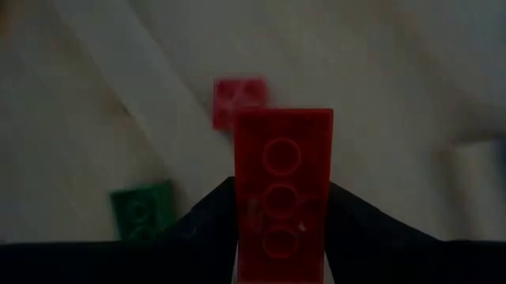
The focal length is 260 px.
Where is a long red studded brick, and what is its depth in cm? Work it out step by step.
Pixel: (281, 181)
Edges: (236, 196), (327, 196)
Size in the image = 327 - 236 = 91 px
Actual size ≈ 3.1 cm
Depth = focal length × actual size / size in the image = 260 × 3.1 / 91 = 8.9 cm
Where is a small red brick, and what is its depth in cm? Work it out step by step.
Pixel: (239, 99)
Edges: (213, 105), (266, 105)
Size in the image = 266 - 213 = 53 px
Actual size ≈ 3.2 cm
Depth = focal length × actual size / size in the image = 260 × 3.2 / 53 = 15.7 cm
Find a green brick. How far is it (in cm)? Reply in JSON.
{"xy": [142, 209], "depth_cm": 16.0}
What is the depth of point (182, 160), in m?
0.178
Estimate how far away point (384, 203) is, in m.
0.165
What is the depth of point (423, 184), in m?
0.161
